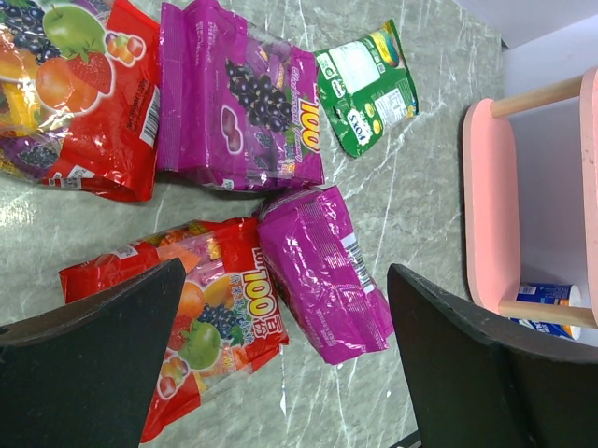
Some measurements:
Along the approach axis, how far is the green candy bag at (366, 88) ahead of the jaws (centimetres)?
The green candy bag at (366, 88) is 34.8 cm ahead.
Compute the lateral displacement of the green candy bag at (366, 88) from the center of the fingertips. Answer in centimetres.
Approximately 8.8 cm right.
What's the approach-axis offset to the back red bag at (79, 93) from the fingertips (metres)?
Something like 0.132 m.
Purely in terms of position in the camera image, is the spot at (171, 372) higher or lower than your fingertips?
In the camera image, the spot at (171, 372) appears lower than the fingertips.
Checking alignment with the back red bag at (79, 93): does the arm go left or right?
Left for the back red bag at (79, 93).
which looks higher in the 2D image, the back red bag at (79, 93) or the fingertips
The back red bag at (79, 93) is higher in the 2D image.
